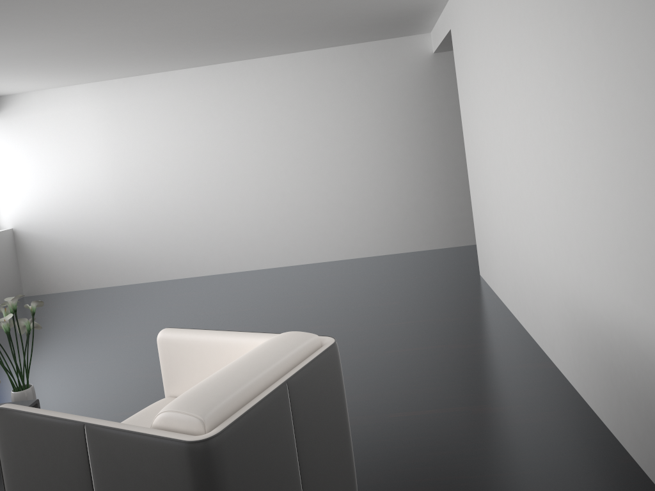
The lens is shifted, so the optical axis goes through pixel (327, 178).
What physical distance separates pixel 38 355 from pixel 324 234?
10.7ft

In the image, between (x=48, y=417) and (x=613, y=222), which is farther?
(x=613, y=222)

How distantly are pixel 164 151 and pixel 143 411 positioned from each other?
4.84m

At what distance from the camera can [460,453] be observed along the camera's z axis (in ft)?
7.75

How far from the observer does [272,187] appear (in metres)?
6.72

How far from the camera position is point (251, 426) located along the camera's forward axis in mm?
1542

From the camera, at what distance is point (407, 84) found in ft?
21.4

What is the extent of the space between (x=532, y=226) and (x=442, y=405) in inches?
43.6

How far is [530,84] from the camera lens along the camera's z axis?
114 inches

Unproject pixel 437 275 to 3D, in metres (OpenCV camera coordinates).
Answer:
(1.05, 0.93, 5.39)

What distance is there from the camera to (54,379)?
12.8 feet

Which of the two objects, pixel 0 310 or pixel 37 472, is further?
pixel 0 310

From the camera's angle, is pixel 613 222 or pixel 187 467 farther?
pixel 613 222

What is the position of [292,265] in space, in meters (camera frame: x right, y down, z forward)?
(-0.42, 1.05, 6.76)

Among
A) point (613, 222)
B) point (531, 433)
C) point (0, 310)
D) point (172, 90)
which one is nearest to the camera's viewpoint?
point (613, 222)

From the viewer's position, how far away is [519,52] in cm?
301

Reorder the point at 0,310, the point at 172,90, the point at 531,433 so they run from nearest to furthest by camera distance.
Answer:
the point at 531,433, the point at 0,310, the point at 172,90

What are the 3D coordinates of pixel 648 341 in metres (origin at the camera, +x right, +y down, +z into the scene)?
(1.09, 0.56, 1.92)

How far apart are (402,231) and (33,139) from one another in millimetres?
4622

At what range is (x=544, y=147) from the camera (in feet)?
9.14

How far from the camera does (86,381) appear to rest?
379 centimetres

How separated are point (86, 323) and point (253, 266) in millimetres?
2054

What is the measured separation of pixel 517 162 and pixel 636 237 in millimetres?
1479
